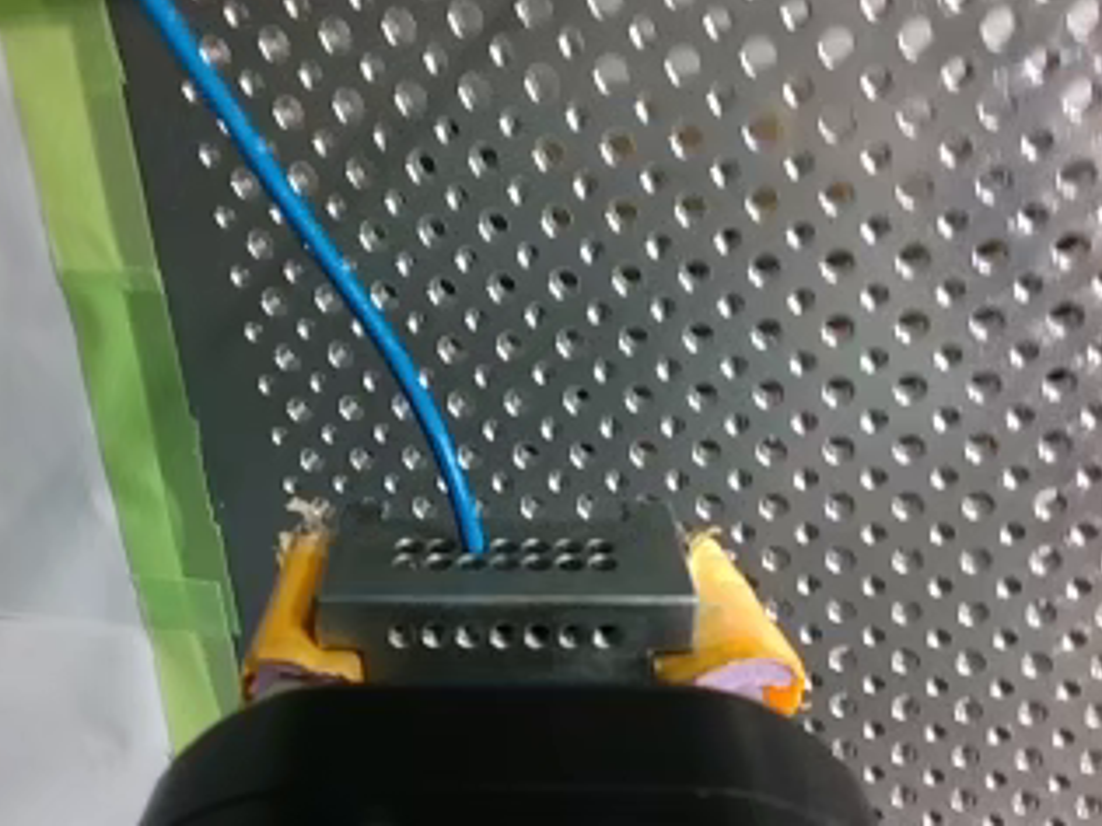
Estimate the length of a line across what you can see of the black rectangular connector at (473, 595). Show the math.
True size ≈ 4.0 cm
Opposite edges: (316, 595), (694, 595)
Apparent size = 694 - 316 = 378 px
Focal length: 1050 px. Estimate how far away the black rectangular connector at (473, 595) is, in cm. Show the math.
Depth = focal length · true size / apparent size = 1050 · 4.0 / 378 = 11.1 cm
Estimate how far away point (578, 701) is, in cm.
8.3
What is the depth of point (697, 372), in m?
0.326
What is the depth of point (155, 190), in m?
0.346
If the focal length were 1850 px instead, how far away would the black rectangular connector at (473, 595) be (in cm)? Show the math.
Depth = focal length · true size / apparent size = 1850 · 4.0 / 378 = 19.6 cm
